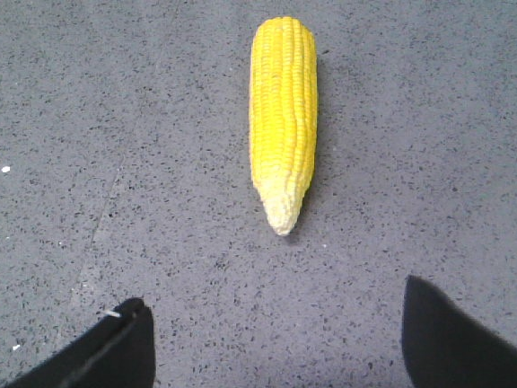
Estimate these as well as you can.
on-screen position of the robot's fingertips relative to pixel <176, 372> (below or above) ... above
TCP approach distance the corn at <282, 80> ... 22 cm
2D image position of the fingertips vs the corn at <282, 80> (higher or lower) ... lower
